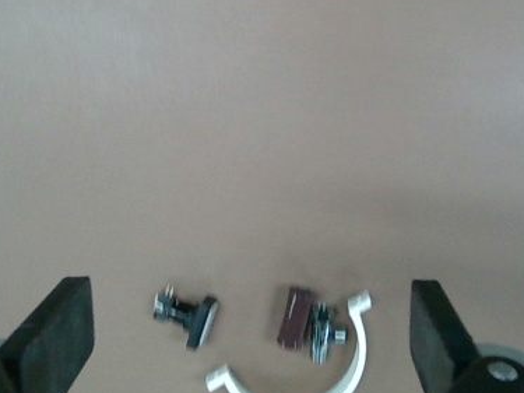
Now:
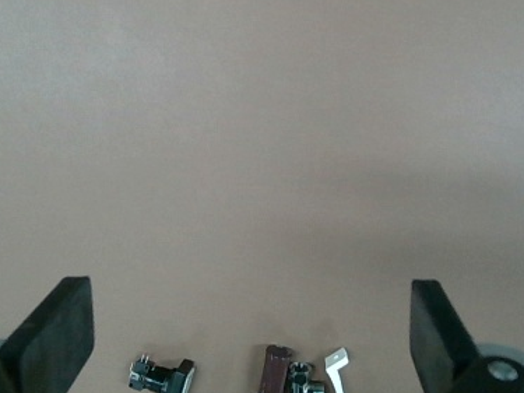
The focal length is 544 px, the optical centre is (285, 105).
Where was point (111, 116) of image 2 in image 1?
[146, 52]
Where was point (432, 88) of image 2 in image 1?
[466, 38]
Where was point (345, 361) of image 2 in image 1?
[368, 305]
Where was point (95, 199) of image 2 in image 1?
[128, 132]
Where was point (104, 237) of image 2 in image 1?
[134, 170]
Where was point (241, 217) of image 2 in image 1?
[270, 157]
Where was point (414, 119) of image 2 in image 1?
[446, 68]
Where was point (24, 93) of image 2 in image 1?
[62, 25]
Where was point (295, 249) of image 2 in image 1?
[322, 192]
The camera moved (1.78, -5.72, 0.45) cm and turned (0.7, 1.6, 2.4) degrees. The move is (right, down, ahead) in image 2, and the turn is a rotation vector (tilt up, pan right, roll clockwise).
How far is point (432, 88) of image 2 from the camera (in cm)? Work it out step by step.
Match in image 1: (466, 38)
Lens distortion: small
Corrected for the turn = (466, 38) rotated by (-0.7, -1.6, -2.4) degrees = (446, 38)
Parallax in y = 38 - 88 = -50 px
Pixels from centre = 38 - 105 = -67 px
Depth = (focal length * move down - pixels from centre * move ahead) / parallax = (544 * (-5.72) - (-67) * 0.45) / (-50) = (-3111.68 - (-30.15)) / (-50) = -3081.53 / (-50) = 61.6 cm
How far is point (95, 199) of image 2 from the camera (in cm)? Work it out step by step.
Match in image 1: (128, 132)
Lens distortion: small
Corrected for the turn = (128, 132) rotated by (-0.7, -1.6, -2.4) degrees = (113, 146)
Parallax in y = 146 - 199 = -53 px
Pixels from centre = 146 - 105 = 41 px
Depth = (focal length * move down - pixels from centre * move ahead) / parallax = (544 * (-5.72) - 41 * 0.45) / (-53) = (-3111.68 - 18.45) / (-53) = -3130.13 / (-53) = 59.1 cm
